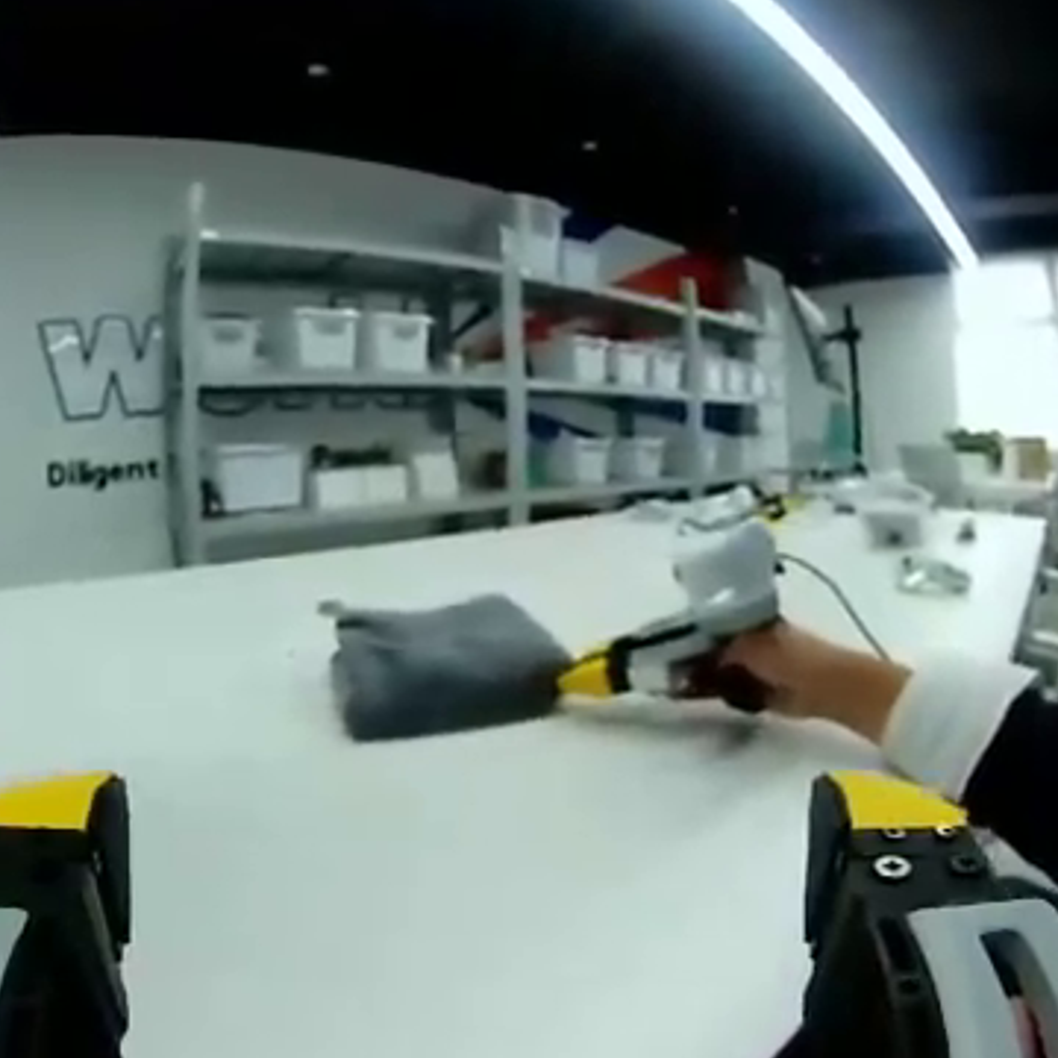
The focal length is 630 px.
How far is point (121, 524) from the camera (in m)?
2.509
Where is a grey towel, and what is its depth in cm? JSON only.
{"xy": [468, 665], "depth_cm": 49.4}
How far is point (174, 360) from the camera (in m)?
2.566
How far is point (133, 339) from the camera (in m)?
2.480
